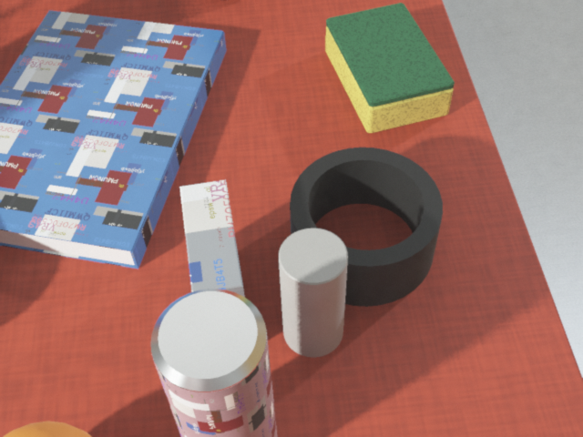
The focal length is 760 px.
Does the book at pixel (98, 132) appear closer to the camera than the cylinder at pixel (312, 290) in this picture?
No
Which one is more distant from the lens: the spot at (481, 27) or the spot at (230, 352)?
The spot at (481, 27)
Determine the distance from the book at pixel (98, 132) to the spot at (27, 222).
Roughly 9.4 cm
Does the sponge at pixel (388, 67) appear deeper in the image than the spot at (331, 291)?
Yes
Depth of the spot at (193, 196) from the viewer?
Roughly 46.6 cm
